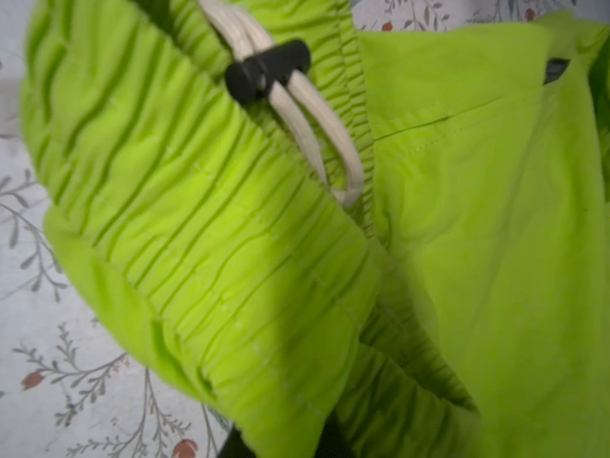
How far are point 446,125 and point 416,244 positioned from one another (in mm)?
72

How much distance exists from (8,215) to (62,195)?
0.098 meters

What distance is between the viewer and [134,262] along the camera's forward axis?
0.059 metres

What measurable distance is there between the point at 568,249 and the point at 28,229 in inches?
13.58

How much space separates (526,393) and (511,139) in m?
0.169

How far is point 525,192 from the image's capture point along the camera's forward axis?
194mm

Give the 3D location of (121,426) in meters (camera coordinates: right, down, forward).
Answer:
(-0.095, 0.095, 0.129)

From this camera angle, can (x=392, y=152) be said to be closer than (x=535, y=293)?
Yes

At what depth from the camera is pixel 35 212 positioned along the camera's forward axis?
116 mm

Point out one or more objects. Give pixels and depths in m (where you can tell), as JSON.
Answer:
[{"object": "gathered waistband", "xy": [212, 221], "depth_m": 0.060}, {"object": "cream drawstring", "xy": [333, 127]}]

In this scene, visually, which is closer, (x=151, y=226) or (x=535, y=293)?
(x=151, y=226)

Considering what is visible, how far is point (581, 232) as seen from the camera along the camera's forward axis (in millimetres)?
208

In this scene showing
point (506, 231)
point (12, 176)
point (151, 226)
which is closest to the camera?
point (151, 226)

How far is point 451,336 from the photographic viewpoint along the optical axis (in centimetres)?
17.4

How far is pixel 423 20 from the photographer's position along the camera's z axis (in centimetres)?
18.8

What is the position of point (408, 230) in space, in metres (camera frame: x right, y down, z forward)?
(0.062, 0.001, 0.160)

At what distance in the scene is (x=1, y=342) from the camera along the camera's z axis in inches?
4.42

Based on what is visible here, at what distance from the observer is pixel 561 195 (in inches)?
8.02
